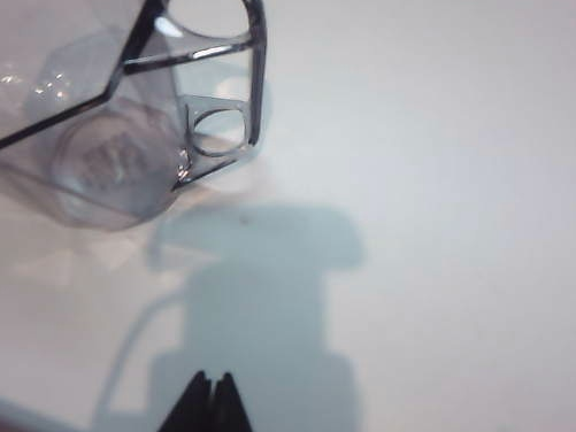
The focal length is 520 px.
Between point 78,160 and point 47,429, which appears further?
point 47,429

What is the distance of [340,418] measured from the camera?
0.647 ft

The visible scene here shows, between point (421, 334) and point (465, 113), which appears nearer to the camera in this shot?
point (421, 334)

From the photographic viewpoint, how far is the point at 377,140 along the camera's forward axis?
226 mm

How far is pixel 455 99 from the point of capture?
0.232 meters

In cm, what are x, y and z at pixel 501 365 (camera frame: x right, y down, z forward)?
(8.0, 5.6, 20.3)

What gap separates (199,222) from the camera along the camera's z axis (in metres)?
0.216

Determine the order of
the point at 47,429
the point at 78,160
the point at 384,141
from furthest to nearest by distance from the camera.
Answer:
the point at 384,141, the point at 47,429, the point at 78,160

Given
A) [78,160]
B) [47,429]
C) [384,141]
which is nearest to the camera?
[78,160]

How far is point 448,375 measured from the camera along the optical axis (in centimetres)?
20.2

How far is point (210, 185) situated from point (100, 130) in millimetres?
81

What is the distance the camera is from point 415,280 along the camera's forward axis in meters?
0.211

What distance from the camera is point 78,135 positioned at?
0.137 metres

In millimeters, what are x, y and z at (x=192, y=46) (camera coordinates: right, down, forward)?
(-44, -79, 239)

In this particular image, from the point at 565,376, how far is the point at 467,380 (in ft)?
0.118

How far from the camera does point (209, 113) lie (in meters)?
0.229

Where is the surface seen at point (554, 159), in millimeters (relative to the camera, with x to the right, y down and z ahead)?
(112, -24, 225)

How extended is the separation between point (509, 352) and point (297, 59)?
0.491ft

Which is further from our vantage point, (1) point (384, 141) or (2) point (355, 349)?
(1) point (384, 141)

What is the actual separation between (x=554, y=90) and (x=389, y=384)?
145mm

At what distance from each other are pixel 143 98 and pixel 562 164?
0.576 feet

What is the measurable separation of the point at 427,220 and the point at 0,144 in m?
0.160

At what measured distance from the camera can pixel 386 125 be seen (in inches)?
8.99
